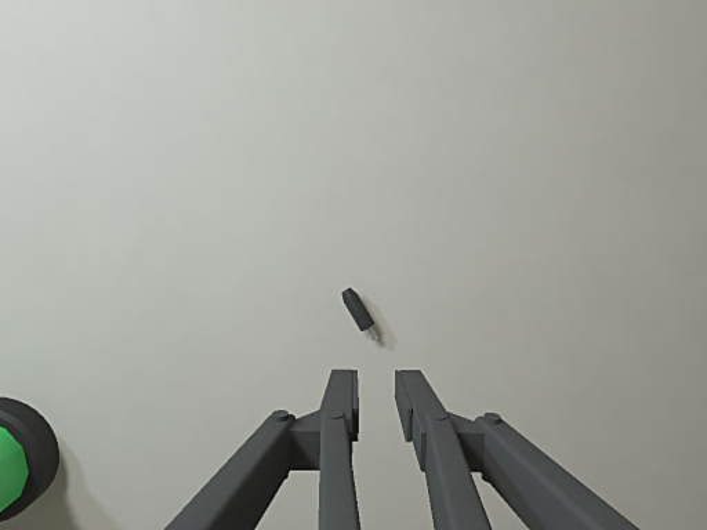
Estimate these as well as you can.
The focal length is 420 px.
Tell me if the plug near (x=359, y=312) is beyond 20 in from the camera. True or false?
false
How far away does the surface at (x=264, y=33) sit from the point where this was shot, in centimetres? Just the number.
30
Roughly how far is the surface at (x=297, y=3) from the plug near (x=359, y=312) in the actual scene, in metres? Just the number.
0.22
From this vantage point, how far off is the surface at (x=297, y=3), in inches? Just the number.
12
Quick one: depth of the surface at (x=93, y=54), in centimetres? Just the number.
30
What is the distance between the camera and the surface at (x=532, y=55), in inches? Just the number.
12
